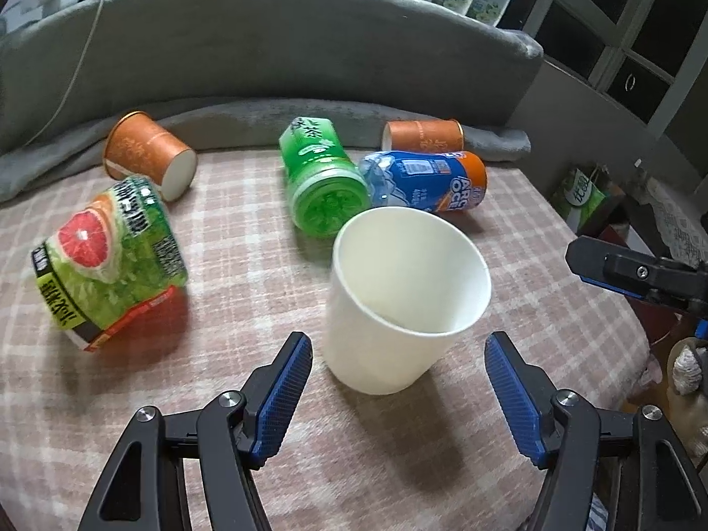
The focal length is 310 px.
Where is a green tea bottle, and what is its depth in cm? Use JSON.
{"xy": [320, 179], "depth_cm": 21.3}
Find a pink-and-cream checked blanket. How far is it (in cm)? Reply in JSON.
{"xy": [337, 459], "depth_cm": 14.9}
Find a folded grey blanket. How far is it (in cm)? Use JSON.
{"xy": [252, 122], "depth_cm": 28.9}
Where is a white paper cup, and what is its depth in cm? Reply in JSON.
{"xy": [404, 303], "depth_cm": 19.3}
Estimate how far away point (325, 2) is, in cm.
24.7
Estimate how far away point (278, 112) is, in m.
0.299
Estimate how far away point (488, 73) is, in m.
0.390
